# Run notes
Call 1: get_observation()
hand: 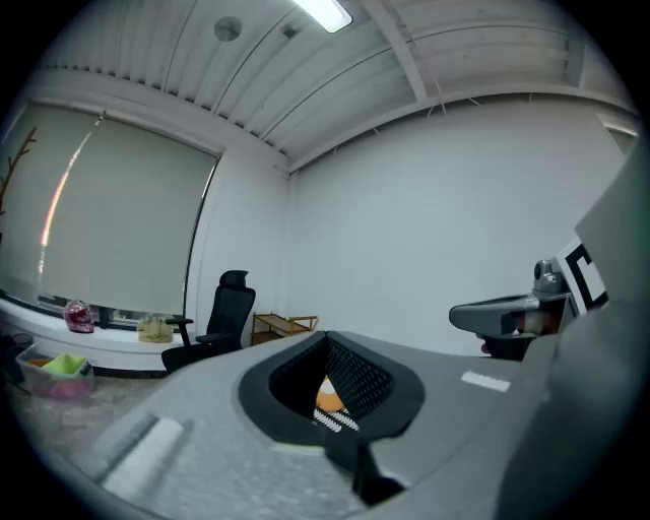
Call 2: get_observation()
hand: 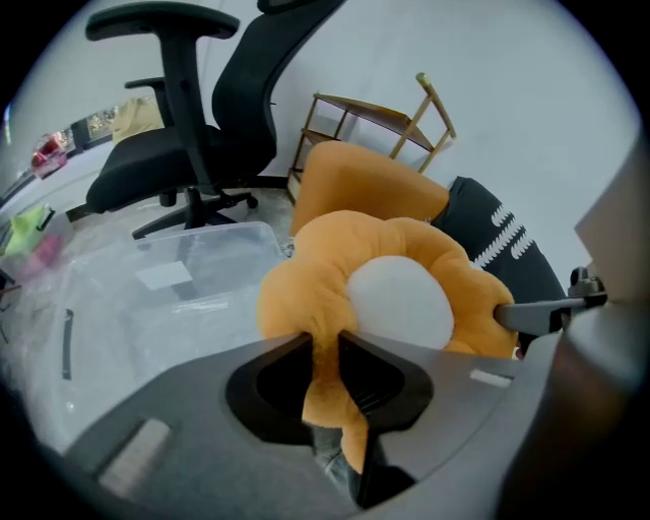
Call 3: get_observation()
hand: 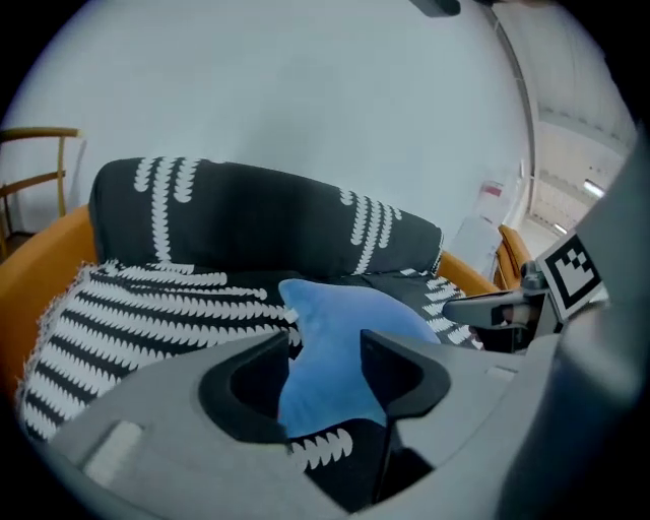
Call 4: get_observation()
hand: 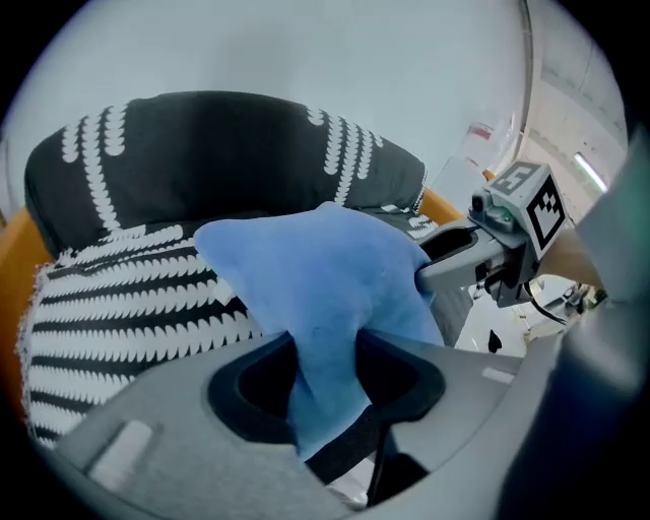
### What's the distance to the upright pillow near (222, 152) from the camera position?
0.25 m.

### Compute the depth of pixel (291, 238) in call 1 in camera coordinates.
1.96 m.

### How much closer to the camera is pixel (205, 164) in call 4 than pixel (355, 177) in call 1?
1.26 m.

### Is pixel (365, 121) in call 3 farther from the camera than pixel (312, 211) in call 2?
Yes.

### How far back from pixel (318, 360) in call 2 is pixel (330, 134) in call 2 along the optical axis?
0.78 m.

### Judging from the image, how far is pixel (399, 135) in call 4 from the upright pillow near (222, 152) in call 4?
0.67 m.

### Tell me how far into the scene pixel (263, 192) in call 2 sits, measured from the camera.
0.95 m.

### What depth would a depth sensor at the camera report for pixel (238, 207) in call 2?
0.80 m.

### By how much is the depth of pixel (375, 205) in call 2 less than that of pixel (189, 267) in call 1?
0.93 m.

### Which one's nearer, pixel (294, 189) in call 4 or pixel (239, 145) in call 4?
Pixel (239, 145) in call 4.

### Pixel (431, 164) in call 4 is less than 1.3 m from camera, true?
Yes.

